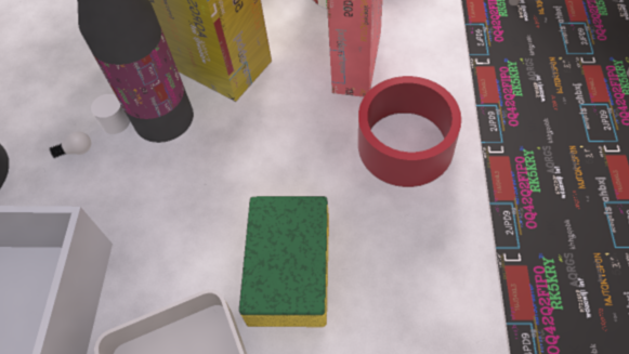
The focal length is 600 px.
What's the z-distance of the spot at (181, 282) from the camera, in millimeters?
I'd estimate 520 millimeters.

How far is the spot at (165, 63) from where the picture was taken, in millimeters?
The spot at (165, 63) sits about 521 millimeters away.

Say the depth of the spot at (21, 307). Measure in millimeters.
Estimated at 514 millimeters.

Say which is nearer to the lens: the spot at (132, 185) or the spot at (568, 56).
I'd say the spot at (132, 185).

